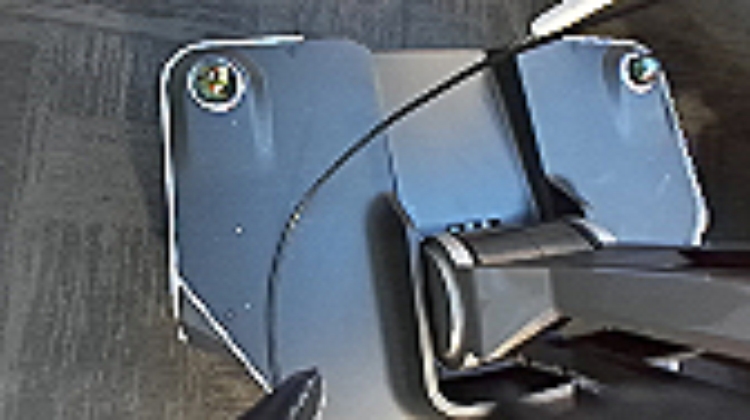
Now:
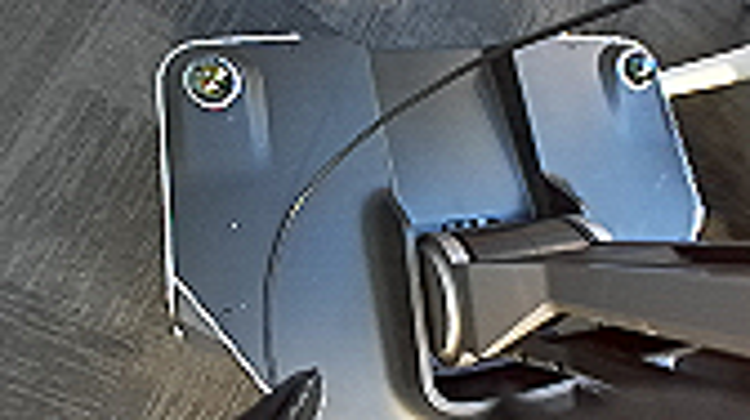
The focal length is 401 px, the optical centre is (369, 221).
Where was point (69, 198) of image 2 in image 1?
[83, 332]
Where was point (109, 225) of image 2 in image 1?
[132, 341]
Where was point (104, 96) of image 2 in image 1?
[72, 221]
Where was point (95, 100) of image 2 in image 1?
[66, 229]
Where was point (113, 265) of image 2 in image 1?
[152, 376]
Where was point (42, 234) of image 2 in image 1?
[74, 375]
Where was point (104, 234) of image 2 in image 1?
[131, 351]
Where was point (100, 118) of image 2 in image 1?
[78, 245]
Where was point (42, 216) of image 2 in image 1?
[66, 359]
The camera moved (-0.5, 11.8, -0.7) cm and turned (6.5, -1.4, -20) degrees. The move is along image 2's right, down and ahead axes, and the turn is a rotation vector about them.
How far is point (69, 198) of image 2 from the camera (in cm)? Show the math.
Match in image 1: (83, 332)
Lens distortion: small
Corrected for the turn = (83, 332) rotated by (-6.5, 1.4, 20) degrees = (62, 274)
Disparity in y = 274 - 198 = 76 px
Pixels from centre = 274 - 221 = 53 px
Depth = (focal length * move down - pixels from centre * move ahead) / disparity = (401 * 11.8 - 53 * (-0.7)) / 76 = (4731.8 - (-37.1)) / 76 = 4768.9 / 76 = 62.7 cm
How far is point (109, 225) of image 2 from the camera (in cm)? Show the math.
Match in image 1: (132, 341)
Lens distortion: small
Corrected for the turn = (132, 341) rotated by (-6.5, 1.4, 20) degrees = (104, 300)
Disparity in y = 300 - 225 = 75 px
Pixels from centre = 300 - 221 = 79 px
Depth = (focal length * move down - pixels from centre * move ahead) / disparity = (401 * 11.8 - 79 * (-0.7)) / 75 = (4731.8 - (-55.3)) / 75 = 4787.1 / 75 = 63.8 cm
